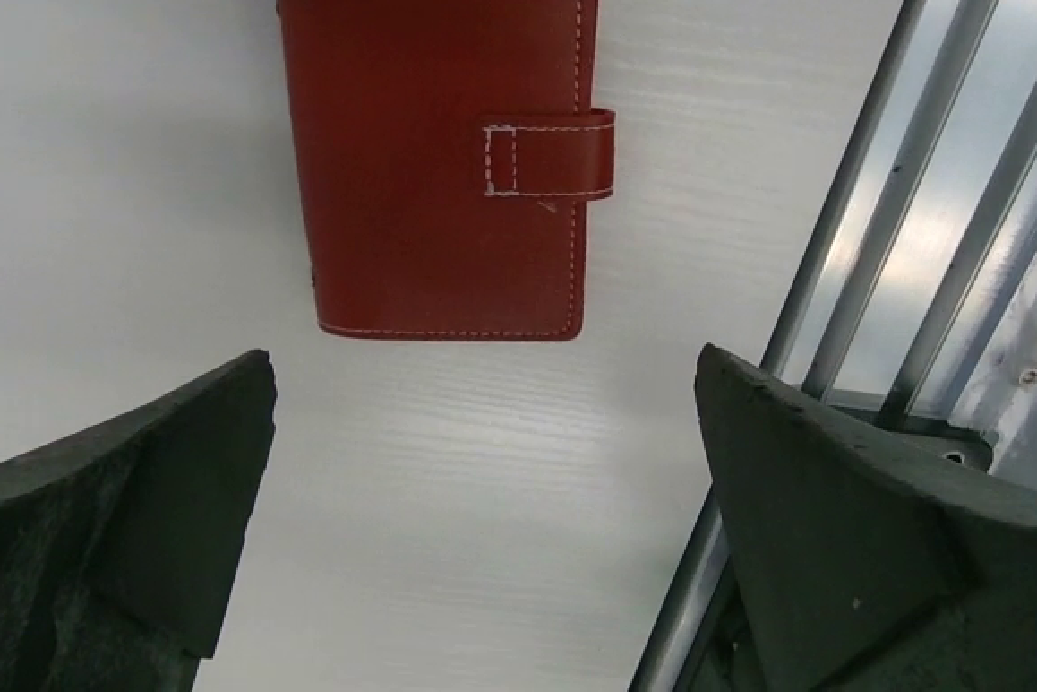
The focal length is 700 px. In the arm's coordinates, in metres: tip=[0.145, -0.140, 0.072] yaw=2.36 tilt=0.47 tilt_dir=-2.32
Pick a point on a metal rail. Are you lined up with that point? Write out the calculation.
Metal rail: at (935, 190)
Where the gripper would land: (491, 285)
Offset right in the picture ≈ 0.128 m
Offset up in the picture ≈ 0.020 m
Picture right, in the arm's axes = (cos(yaw), sin(yaw)) = (cos(2.36), sin(2.36)) = (-0.710, 0.704)
Picture up, in the arm's axes = (-sin(yaw), cos(yaw)) = (-0.704, -0.710)
Move = offset right × picture right + offset up × picture up = 0.128 × (-0.710, 0.704) + 0.020 × (-0.704, -0.710) = (-0.105, 0.076) m
New position = tip + move = (0.145, -0.140) + (-0.105, 0.076) = (0.040, -0.064) m
Distance to move = √((-0.105)² + 0.076²) = 0.130 m
Lined up (within 0.02 m)? 0.130 ≥ 0.02, so no
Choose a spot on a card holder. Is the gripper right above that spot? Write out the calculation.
Card holder: at (434, 137)
Where the gripper would land: (491, 285)
Offset right in the picture ≈ -0.014 m
Offset up in the picture ≈ 0.040 m
Picture right, in the arm's axes = (cos(yaw), sin(yaw)) = (cos(2.36), sin(2.36)) = (-0.710, 0.704)
Picture up, in the arm's axes = (-sin(yaw), cos(yaw)) = (-0.704, -0.710)
Move = offset right × picture right + offset up × picture up = -0.014 × (-0.710, 0.704) + 0.040 × (-0.704, -0.710) = (-0.018, -0.038) m
New position = tip + move = (0.145, -0.140) + (-0.018, -0.038) = (0.127, -0.178) m
Distance to move = √((-0.018)² + (-0.038)²) = 0.042 m
Lined up (within 0.02 m)? 0.042 ≥ 0.02, so no
